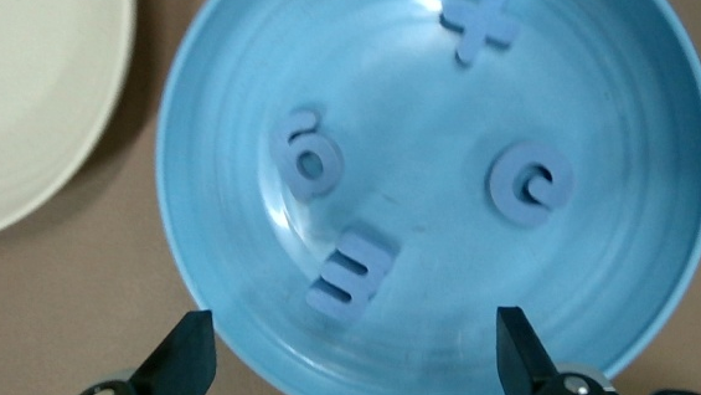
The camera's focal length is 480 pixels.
[request] Gripper-to-plus at (482, 22) alignment offset, please.
A) right 47 millimeters, down 102 millimeters
B) left 47 millimeters, up 102 millimeters
C) left 47 millimeters, down 102 millimeters
D) right 47 millimeters, up 102 millimeters
[reply] D) right 47 millimeters, up 102 millimeters
[request] Gripper-to-blue plate at (325, 27) alignment offset, please.
A) left 13 millimeters, up 101 millimeters
B) left 13 millimeters, down 101 millimeters
[reply] A) left 13 millimeters, up 101 millimeters
[request] Tell me how much farther the gripper must advance to line up with the plus at (482, 22).
A) 73 millimeters
B) 28 millimeters
C) 45 millimeters
[reply] B) 28 millimeters
[request] Tell me whether the jaws would still fall short of the blue plate at (325, 27) once pushed 60 millimeters along their axis.
A) Yes
B) No
[reply] B) No
